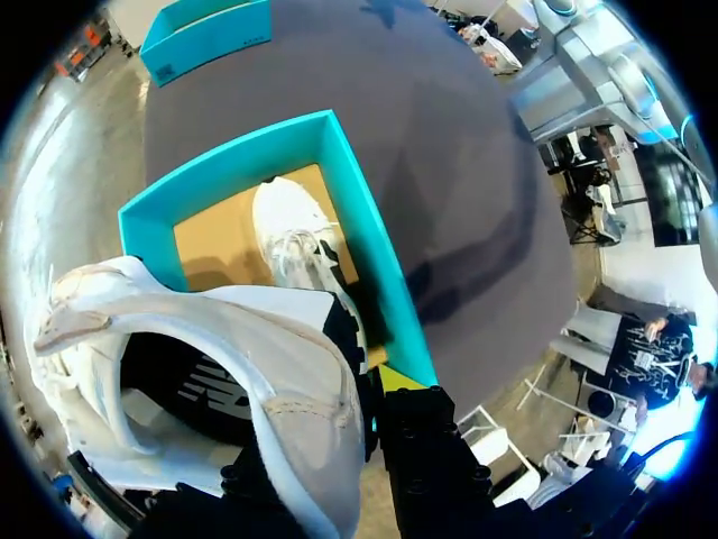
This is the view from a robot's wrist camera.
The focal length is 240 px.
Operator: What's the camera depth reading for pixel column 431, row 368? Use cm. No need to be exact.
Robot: 26 cm
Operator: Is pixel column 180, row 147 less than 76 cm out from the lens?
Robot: Yes
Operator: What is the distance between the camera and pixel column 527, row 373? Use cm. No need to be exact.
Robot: 147 cm
